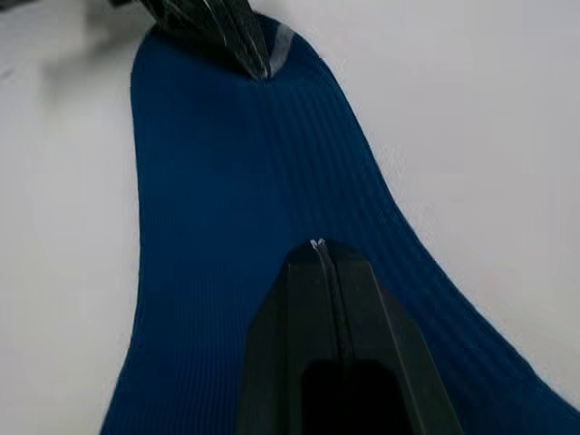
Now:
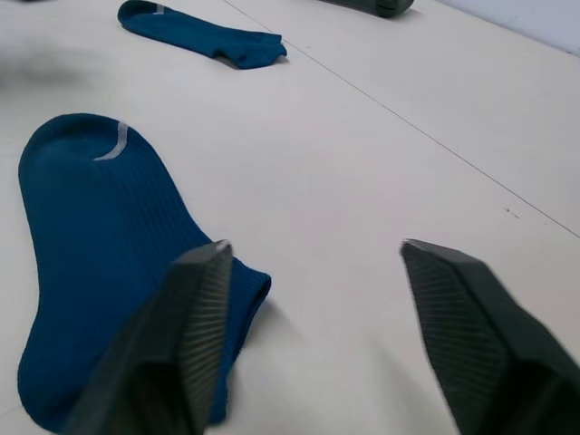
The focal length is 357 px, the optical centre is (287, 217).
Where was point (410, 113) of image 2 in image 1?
out of view
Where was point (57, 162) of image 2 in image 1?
[186, 77]
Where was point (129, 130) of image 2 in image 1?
[295, 39]
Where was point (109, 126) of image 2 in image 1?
[263, 29]
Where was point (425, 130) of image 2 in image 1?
out of view
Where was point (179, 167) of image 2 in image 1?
[367, 113]
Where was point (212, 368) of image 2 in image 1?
on the gripper
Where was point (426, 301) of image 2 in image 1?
on the gripper
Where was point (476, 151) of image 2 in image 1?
out of view
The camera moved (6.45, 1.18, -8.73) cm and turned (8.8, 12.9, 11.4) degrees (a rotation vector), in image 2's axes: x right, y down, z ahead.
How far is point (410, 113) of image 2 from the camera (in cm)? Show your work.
In image 1: out of view, so can't triangulate
Depth ≈ 33.6 cm
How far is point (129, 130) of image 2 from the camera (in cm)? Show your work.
In image 1: (295, 39)
Lens distortion: small
Without the rotation = (295, 39) rotated by (-8.8, -12.9, -11.4) degrees = (187, 108)
Disparity in x = 187 - 129 = 58 px
Pixels from centre = 187 - 287 = -100 px
Depth = (focal length * move right - pixels from centre * move ahead) / disparity = (357 * 6.45 - (-100) * (-8.73)) / 58 = (2302.65 - 873) / 58 = 1429.65 / 58 = 24.6 cm
